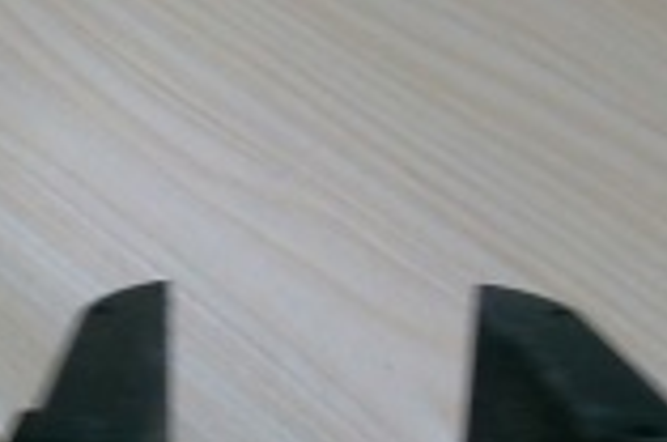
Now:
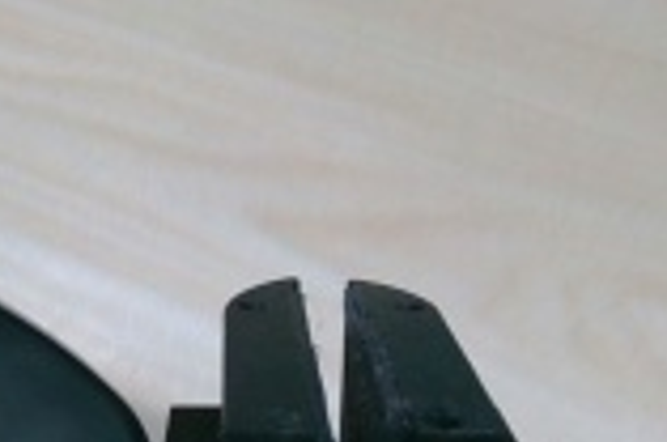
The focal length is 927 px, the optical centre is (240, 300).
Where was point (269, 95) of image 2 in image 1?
[466, 266]
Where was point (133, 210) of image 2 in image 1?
[320, 365]
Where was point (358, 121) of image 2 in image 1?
hidden
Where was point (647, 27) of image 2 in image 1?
out of view
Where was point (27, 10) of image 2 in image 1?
[244, 108]
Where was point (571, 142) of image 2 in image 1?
out of view
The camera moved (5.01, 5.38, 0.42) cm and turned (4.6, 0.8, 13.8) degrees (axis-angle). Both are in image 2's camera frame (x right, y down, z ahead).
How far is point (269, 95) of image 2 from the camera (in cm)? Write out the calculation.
Same point in image 1: (466, 266)
Lens distortion: small
Without the rotation = (466, 266) rotated by (-4.6, -0.8, -13.8) degrees = (446, 289)
Disparity in y = 289 − 95 = 194 px
Pixels from centre = 289 − 300 = -11 px
Depth = (focal length × move down − pixels from centre × move ahead) ÷ disparity = (927 × 5.38 − (-11) × 0.42) ÷ 194 = (4987.26 − (-4.62)) ÷ 194 = 4991.88 ÷ 194 = 25.7 cm
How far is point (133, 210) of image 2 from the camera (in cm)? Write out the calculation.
Same point in image 1: (320, 365)
Lens distortion: small
Without the rotation = (320, 365) rotated by (-4.6, -0.8, -13.8) degrees = (330, 420)
Disparity in y = 420 − 210 = 210 px
Pixels from centre = 420 − 300 = 120 px
Depth = (focal length × move down − pixels from centre × move ahead) ÷ disparity = (927 × 5.38 − 120 × 0.42) ÷ 210 = (4987.26 − 50.4) ÷ 210 = 4936.86 ÷ 210 = 23.5 cm
